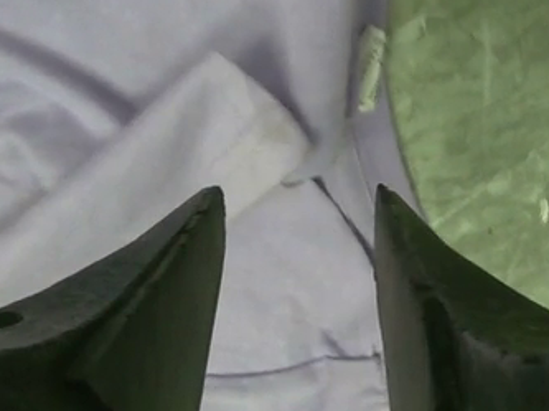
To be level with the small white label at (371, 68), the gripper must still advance 77 millimeters.
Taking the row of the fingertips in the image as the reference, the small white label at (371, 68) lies above it.
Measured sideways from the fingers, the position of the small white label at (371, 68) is 23 millimeters to the right.
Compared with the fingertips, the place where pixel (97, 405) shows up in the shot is lower.
